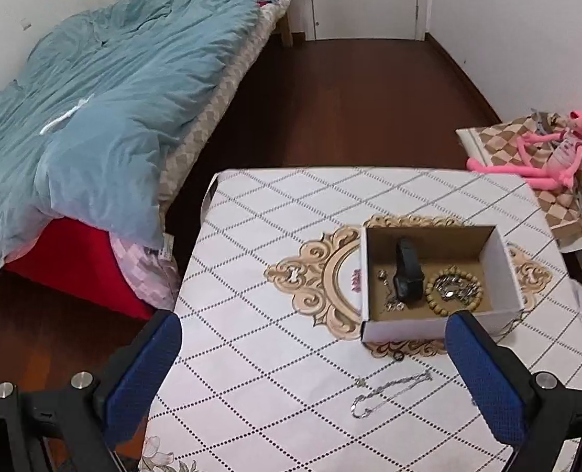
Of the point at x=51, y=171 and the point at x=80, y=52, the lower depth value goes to the point at x=51, y=171.
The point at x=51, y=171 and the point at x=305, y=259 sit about 0.441 metres from each other.
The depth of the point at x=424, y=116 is 1.380 metres.
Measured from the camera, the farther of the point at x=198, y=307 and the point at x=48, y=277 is the point at x=48, y=277.
